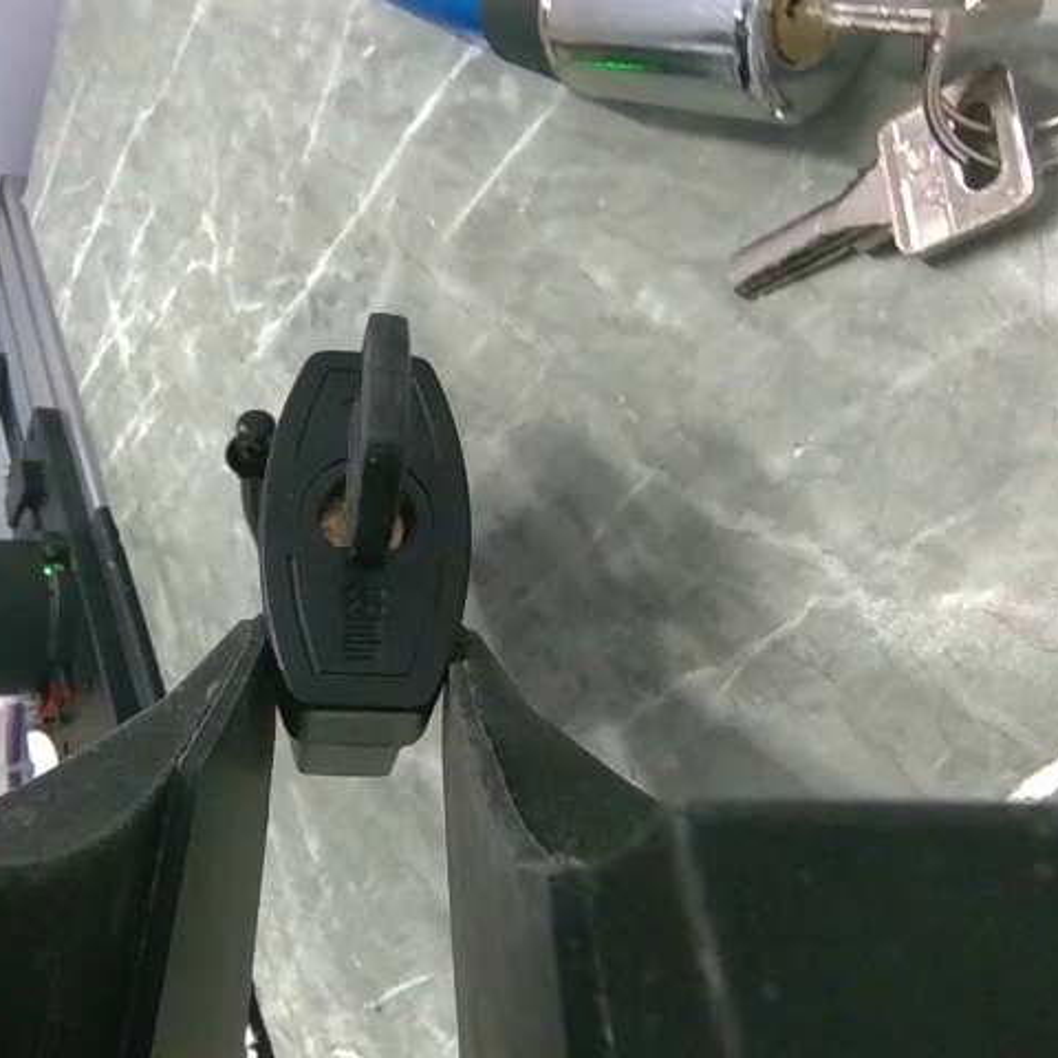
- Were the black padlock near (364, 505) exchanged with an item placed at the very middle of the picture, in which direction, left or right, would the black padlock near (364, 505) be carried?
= right
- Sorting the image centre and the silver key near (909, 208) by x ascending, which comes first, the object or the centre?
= the centre
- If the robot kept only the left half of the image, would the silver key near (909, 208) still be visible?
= no
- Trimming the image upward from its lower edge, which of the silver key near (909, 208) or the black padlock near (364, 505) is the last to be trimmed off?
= the silver key
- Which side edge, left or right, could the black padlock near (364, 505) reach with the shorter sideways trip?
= left
